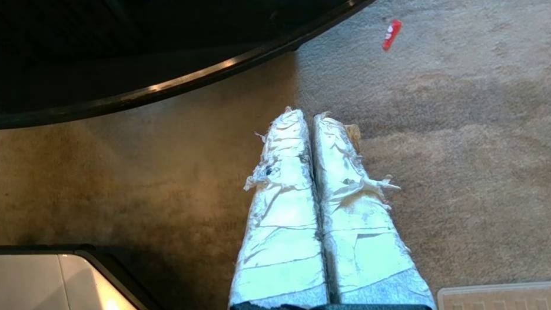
I'd like to know which is nearer the camera: point (103,142) or point (97,5).
[1] point (103,142)
[2] point (97,5)
=> 2
Point (351,40) is how far from the camera?
[1] 71.9 centimetres
[2] 44.3 centimetres
=> 1
Is point (514,210) at less than 93 centimetres from the camera?
[1] Yes
[2] No
=> 1
does point (389,73) sit further than 100 centimetres away from the lens
[1] Yes
[2] No
=> 2
